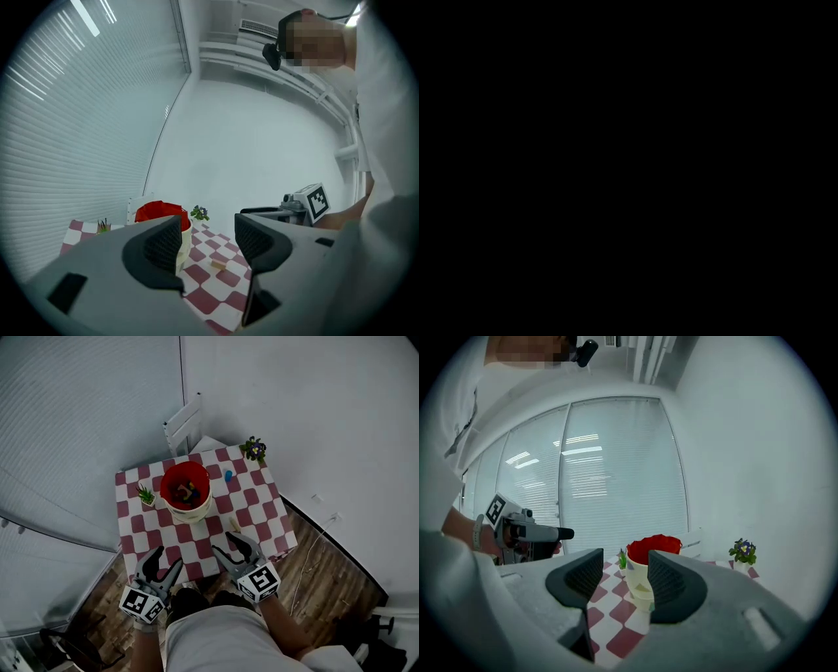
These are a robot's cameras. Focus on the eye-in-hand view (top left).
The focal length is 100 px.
Prompt: Is the surface at (287, 176) less than 160 centimeters out from the lens? True or false?
Response: true

Prompt: What is the distance between the camera and the surface at (209, 145) (centimeters)? Answer in a sentence.
Response: Along the camera's viewing axis, the surface at (209, 145) is 108.2 centimeters out.

Prompt: Need depth of the bucket @ (155, 210) from the camera. (Unit: centimeters) Answer in a sentence.
Response: The camera is separated from the bucket @ (155, 210) by 32.2 centimeters.

Prompt: From the camera's point of view, which is nearer: the surface at (293, 178) or the surface at (179, 226)? Answer in a sentence.
Response: Comparing the surface at (293, 178) with the surface at (179, 226), the nearer to the camera is the surface at (179, 226).

